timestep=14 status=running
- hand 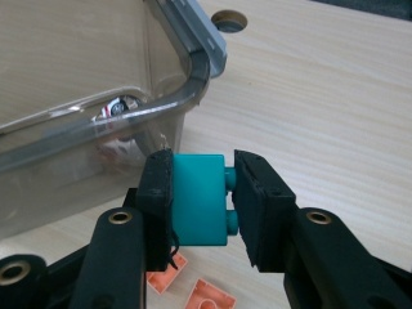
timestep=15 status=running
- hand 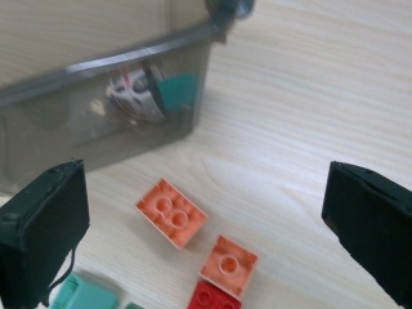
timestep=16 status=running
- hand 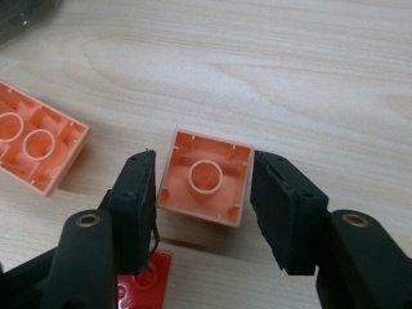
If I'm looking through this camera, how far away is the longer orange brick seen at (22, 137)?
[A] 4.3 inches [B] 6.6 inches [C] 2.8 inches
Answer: [A]
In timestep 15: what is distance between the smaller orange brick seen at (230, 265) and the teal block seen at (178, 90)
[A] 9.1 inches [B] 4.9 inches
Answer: [B]
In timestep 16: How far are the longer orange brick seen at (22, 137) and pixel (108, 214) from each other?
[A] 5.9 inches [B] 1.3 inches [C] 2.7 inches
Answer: [C]
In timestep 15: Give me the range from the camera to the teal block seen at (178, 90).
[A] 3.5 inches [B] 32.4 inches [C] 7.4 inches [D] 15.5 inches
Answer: [C]
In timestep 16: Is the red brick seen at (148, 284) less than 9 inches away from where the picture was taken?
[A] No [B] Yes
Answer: [B]
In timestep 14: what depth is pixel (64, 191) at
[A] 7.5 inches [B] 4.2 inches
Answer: [A]
